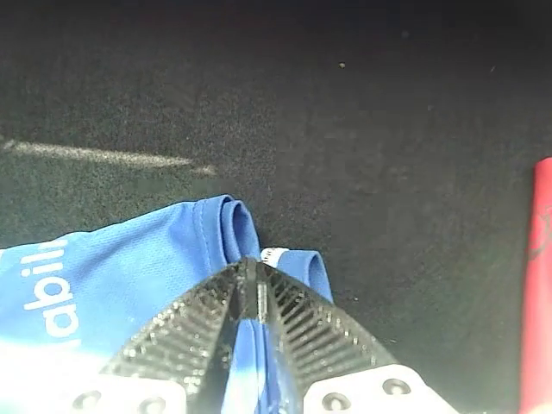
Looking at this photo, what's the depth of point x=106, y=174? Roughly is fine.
It's roughly 9 in from the lens.
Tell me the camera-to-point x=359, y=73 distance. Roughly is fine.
It's about 8 in away.
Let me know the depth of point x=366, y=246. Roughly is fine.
The depth is 8 in.
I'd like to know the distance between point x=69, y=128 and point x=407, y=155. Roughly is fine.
I'd say 7 in.
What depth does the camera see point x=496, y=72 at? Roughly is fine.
8 in.
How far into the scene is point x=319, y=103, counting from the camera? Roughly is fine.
Around 8 in.
